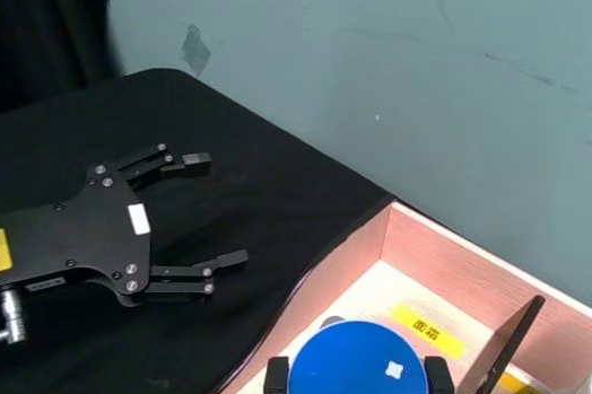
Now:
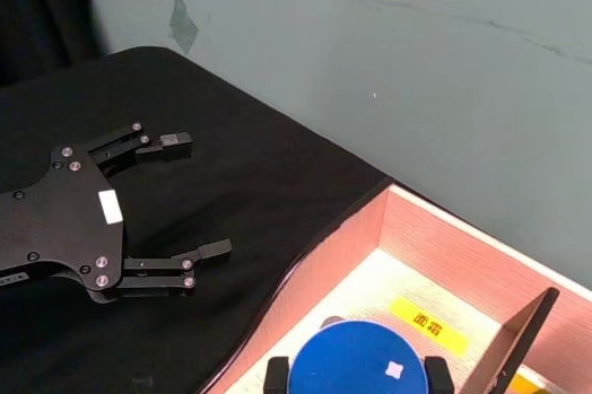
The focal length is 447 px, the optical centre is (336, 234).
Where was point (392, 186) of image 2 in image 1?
[394, 203]
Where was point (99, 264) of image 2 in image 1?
[129, 271]
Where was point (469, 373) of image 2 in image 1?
[464, 373]
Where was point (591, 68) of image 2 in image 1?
[577, 97]
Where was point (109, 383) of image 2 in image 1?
[128, 384]
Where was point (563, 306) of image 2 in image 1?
[547, 312]
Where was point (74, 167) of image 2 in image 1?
[106, 183]
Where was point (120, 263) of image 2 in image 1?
[148, 270]
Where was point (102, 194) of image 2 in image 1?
[131, 208]
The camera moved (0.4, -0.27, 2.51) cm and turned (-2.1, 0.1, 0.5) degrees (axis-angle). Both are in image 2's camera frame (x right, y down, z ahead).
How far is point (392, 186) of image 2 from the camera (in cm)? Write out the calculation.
Same point in image 1: (394, 203)
Lens distortion: small
With the camera's turn undone = (394, 203) rotated by (2.1, -0.1, -0.5) degrees = (393, 186)
Disparity in x = 393 - 392 = 1 px, too small to triangulate
Depth by eye ≈ 26.7 cm
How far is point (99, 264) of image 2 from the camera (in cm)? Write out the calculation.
Same point in image 1: (129, 271)
Lens distortion: small
With the camera's turn undone = (129, 271) rotated by (2.1, -0.1, -0.5) degrees = (129, 256)
Disparity in x = 129 - 99 = 30 px
Pixels from centre = 129 - 336 = -207 px
Depth = (focal length * move right - pixels from centre * move ahead) / disparity = (447 * 0.4 - (-207) * 2.51) / 30 = (178.8 - (-519.57)) / 30 = 698.37 / 30 = 23.3 cm
